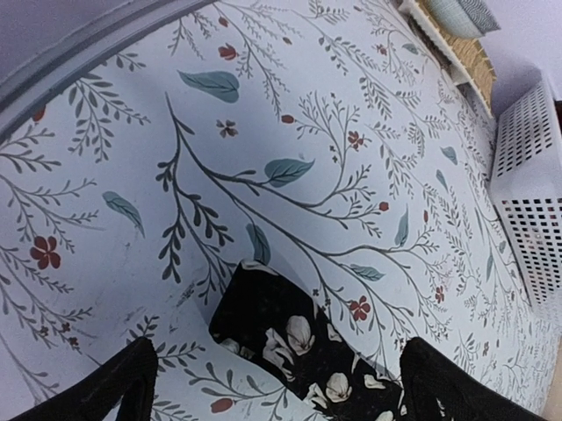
> Could you estimate how far the surface at 97,100 is from the camera?
1. 116 millimeters 2. 81 millimeters
1. 116 millimeters
> depth of the surface at 62,15
1. 356 millimeters 2. 200 millimeters 3. 112 millimeters 4. 63 millimeters
3. 112 millimeters
> How much distance separates the camera from the surface at 387,53?
1. 127 millimeters 2. 823 millimeters 3. 441 millimeters 4. 237 millimeters
4. 237 millimeters
